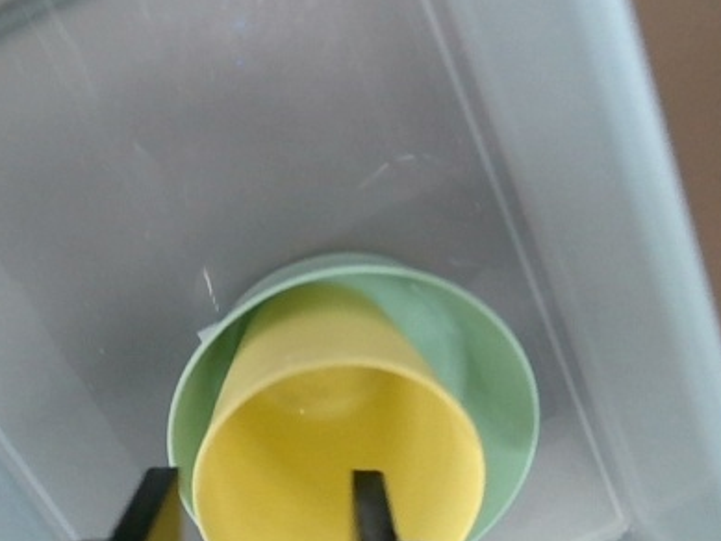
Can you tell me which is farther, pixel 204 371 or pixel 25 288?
pixel 25 288

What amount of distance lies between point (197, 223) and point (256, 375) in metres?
0.08

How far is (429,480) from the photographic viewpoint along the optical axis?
21.3cm

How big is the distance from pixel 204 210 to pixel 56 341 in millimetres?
74

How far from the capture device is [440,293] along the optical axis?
0.825 feet

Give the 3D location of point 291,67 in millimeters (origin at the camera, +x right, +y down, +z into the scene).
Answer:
(-23, -67, 233)

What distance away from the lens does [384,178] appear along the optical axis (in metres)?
0.25

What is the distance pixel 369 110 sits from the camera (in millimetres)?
242

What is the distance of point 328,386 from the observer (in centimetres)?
27.1

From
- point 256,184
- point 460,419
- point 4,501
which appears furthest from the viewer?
point 4,501

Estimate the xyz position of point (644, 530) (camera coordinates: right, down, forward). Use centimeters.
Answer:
(12.0, 11.1, 31.9)

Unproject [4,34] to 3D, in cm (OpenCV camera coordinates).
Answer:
(-11.2, -7.4, 21.5)

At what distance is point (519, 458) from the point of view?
0.24 m

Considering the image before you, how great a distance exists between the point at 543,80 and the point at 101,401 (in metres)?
0.19

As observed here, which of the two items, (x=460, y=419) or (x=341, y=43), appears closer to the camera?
(x=460, y=419)

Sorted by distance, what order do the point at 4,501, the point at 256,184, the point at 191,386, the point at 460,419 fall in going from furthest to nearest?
1. the point at 4,501
2. the point at 256,184
3. the point at 191,386
4. the point at 460,419

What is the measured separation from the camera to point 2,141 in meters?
0.23

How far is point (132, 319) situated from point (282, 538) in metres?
0.10

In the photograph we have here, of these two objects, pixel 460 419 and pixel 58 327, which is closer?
pixel 460 419

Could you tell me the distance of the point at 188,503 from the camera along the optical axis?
0.685ft

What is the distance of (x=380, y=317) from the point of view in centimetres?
22.6

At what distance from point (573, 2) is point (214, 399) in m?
0.16

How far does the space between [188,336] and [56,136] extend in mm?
84
